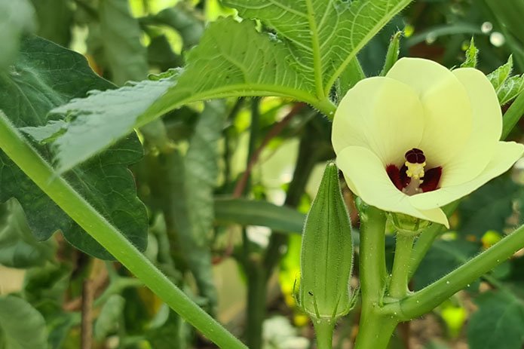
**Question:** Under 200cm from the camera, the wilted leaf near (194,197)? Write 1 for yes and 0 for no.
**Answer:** 1

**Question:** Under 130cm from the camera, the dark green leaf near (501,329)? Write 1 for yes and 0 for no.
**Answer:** 1

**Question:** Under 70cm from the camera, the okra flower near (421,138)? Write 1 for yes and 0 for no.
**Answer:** 1

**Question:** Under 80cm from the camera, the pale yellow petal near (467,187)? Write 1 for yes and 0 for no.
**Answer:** 1

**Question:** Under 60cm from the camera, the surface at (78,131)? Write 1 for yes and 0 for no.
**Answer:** 1

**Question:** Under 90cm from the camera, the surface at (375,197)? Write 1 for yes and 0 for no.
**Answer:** 1

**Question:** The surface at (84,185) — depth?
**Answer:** Roughly 45.9cm

